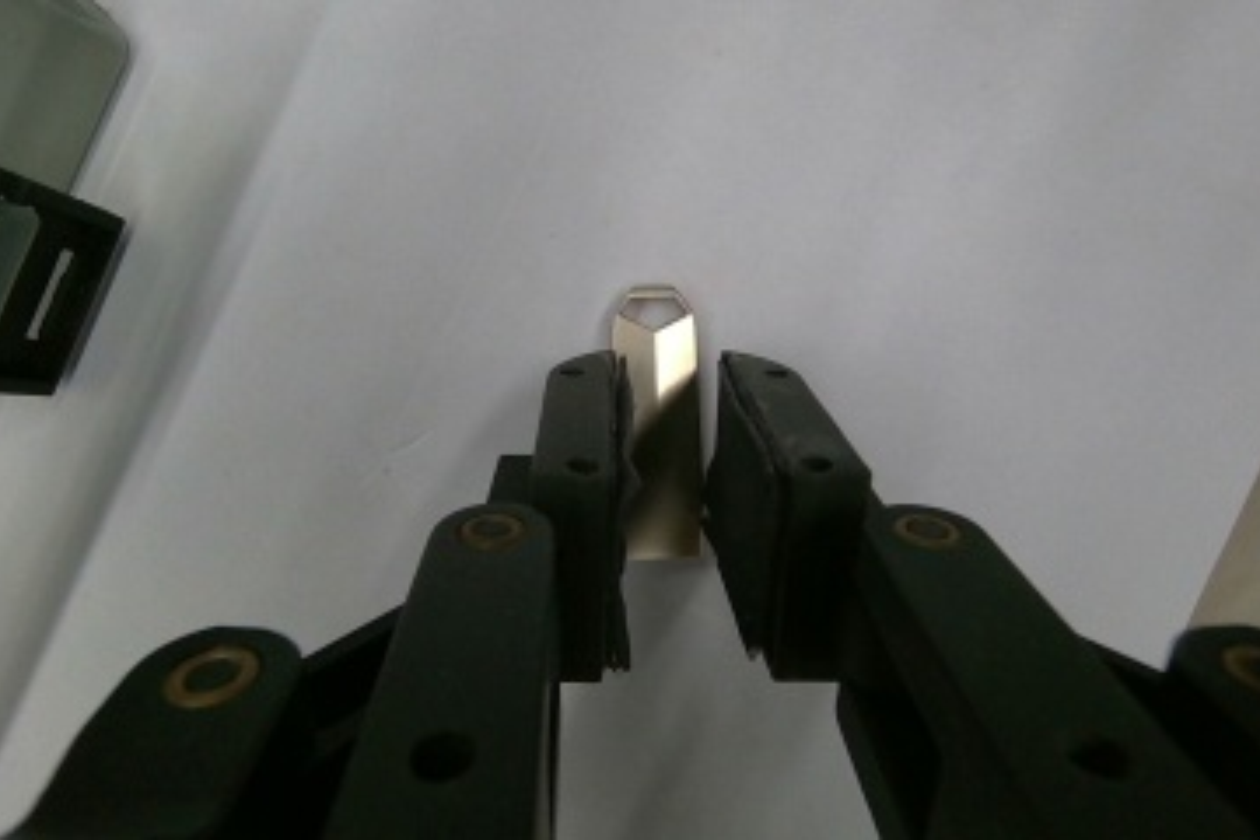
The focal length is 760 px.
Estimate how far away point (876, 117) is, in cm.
11.3
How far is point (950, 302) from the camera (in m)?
0.114
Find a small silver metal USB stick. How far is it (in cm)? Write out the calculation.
Location: (659, 435)
Edges: (652, 287), (665, 557)
Size in the image = √((665 - 652)² + (557 - 287)²) = 270 px
Real size ≈ 3.8 cm
Distance = focal length × real size / size in the image = 760 × 3.8 / 270 = 10.7 cm
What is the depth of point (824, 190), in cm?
11.3
